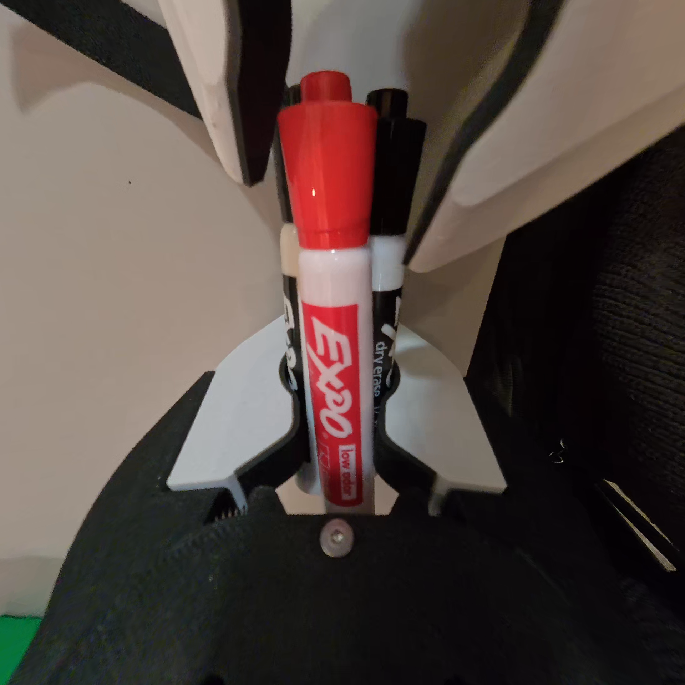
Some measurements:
larger camera distance the point at (425, 109) or the point at (9, 407) ... point at (9, 407)
larger camera distance the point at (16, 31) or the point at (379, 321) ... point at (16, 31)
larger camera distance the point at (384, 277) or the point at (254, 348) ... point at (254, 348)
the point at (125, 27) depth from viewpoint (m) ... 0.102
